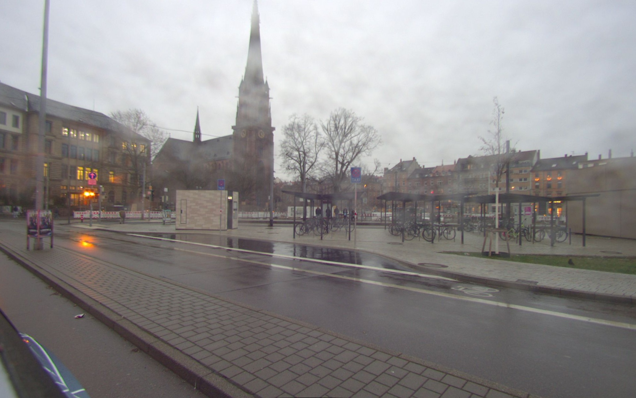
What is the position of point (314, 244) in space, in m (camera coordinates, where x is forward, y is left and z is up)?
(14.67, -0.07, -2.02)

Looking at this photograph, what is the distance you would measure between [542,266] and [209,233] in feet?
64.3

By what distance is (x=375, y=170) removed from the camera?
6483 centimetres

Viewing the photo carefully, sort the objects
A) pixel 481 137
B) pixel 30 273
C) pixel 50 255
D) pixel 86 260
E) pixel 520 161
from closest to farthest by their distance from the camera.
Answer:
pixel 30 273
pixel 86 260
pixel 50 255
pixel 520 161
pixel 481 137

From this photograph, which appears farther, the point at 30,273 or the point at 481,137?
the point at 481,137

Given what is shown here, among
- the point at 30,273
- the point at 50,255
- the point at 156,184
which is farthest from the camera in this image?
the point at 156,184

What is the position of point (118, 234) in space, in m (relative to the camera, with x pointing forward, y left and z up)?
(21.36, 12.57, -2.28)

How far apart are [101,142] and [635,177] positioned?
91338mm

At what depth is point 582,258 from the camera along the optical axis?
13141 millimetres

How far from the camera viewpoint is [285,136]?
6507 centimetres

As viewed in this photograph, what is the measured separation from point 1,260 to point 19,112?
7294cm

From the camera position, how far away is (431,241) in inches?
701

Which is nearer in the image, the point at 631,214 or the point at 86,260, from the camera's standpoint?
the point at 86,260

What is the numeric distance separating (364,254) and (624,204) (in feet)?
62.3

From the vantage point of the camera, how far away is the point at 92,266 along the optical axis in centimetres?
765

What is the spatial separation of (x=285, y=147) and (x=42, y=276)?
5788cm

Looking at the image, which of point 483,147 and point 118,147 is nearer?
point 483,147

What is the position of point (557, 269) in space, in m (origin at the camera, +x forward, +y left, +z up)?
(8.91, -6.59, -1.87)

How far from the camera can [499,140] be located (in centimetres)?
1259

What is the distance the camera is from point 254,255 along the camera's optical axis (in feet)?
37.6

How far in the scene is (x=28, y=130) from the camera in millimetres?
64707

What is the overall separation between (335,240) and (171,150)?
58.6 metres

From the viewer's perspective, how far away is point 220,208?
19.8 m
